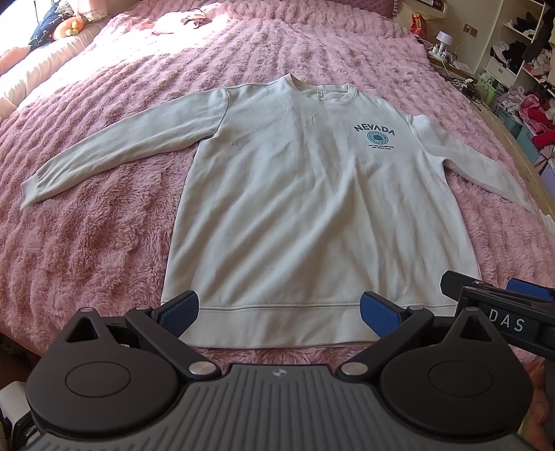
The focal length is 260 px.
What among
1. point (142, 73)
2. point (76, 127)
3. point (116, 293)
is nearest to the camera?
point (116, 293)

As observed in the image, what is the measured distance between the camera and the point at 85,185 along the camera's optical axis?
14.07 inches

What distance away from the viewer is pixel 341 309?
0.988 ft

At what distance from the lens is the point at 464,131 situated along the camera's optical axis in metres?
0.60

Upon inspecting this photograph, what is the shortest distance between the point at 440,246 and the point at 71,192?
0.64 metres

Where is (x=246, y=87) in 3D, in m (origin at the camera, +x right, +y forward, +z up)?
(-0.080, 0.560, 0.348)

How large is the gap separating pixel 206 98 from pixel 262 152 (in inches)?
9.01

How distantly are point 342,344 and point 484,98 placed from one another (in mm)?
1654

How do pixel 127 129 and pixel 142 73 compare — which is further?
pixel 142 73

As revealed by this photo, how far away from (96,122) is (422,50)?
1579mm

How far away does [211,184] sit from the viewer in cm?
38.1

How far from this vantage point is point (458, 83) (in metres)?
1.04

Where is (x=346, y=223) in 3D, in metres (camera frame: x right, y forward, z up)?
(0.096, 0.365, 0.011)

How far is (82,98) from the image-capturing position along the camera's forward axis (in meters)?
0.52

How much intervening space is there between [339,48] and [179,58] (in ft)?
2.16

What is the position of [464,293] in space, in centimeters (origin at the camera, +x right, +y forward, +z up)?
(10.7, 11.9, -3.6)

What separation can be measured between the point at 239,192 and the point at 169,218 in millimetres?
110

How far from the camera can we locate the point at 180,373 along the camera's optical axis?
0.06m

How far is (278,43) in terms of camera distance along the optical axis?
0.86m

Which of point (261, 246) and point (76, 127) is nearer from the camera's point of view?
point (261, 246)

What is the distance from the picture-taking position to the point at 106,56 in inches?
29.24

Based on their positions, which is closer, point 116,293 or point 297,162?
point 116,293

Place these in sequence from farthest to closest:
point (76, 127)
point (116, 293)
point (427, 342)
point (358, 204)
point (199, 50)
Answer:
1. point (199, 50)
2. point (76, 127)
3. point (358, 204)
4. point (116, 293)
5. point (427, 342)
